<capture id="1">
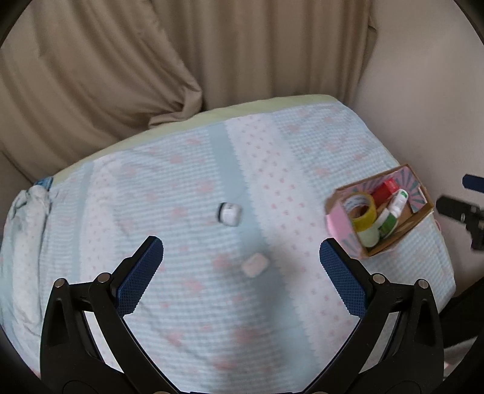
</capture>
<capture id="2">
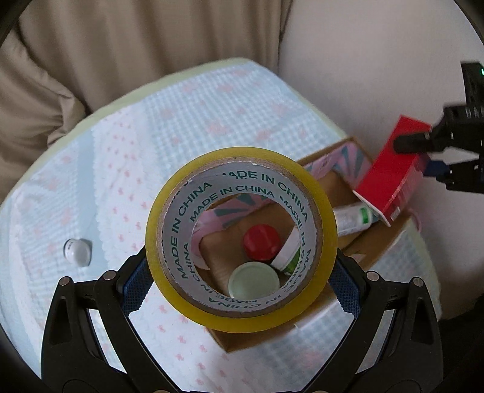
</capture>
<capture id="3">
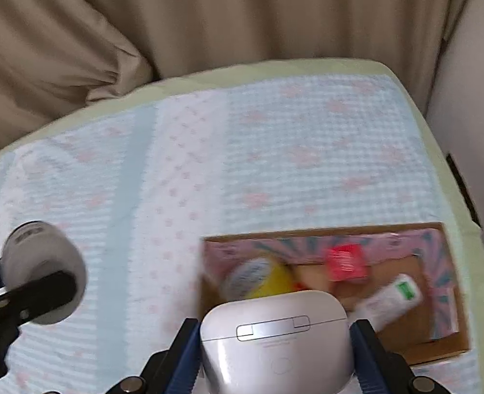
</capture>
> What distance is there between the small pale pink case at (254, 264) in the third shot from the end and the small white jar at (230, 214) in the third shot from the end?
~13.2 centimeters
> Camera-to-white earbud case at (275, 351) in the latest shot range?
8.2 centimeters, roughly.
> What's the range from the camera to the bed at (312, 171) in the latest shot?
I'd estimate 51.7 centimeters.
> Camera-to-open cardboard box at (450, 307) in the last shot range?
I'd estimate 27.8 centimeters.
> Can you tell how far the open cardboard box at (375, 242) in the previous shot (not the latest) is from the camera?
21.5 centimeters from the camera.
